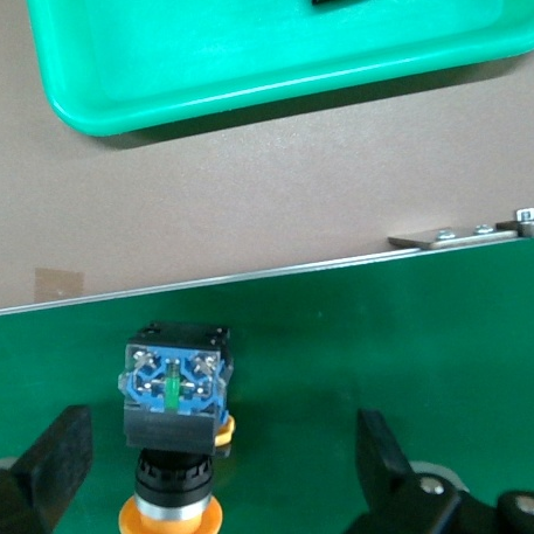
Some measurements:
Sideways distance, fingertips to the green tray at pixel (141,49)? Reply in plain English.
It's 51mm left.
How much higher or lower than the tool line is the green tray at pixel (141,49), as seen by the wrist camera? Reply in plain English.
Should be 160mm up.
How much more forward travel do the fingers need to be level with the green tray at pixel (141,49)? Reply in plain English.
Roughly 98mm ahead of the tips.
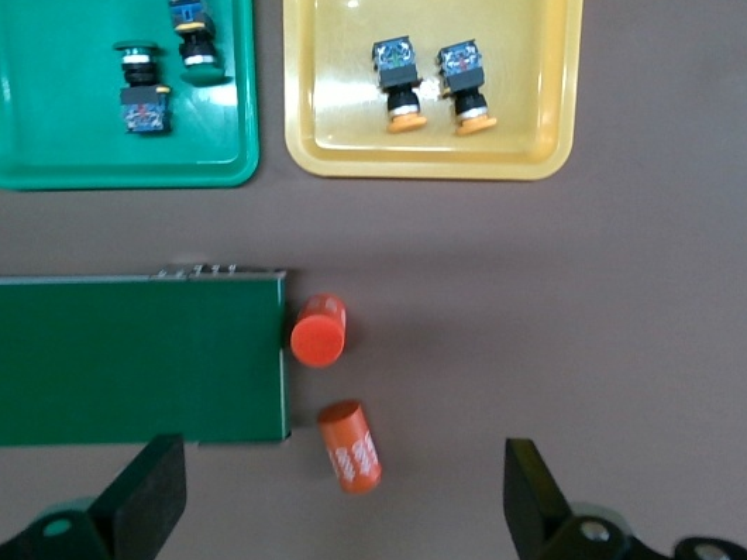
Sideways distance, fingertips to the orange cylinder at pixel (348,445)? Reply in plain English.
It's 22mm left.
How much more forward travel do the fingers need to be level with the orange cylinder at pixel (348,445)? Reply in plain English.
Roughly 351mm ahead of the tips.
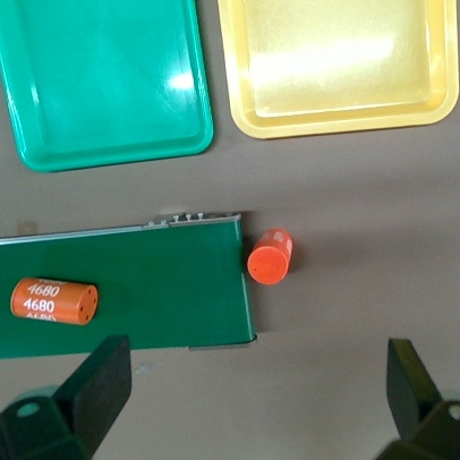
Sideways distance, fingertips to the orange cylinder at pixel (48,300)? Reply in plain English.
It's 267mm left.
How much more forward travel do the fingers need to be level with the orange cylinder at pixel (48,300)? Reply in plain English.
Roughly 330mm ahead of the tips.
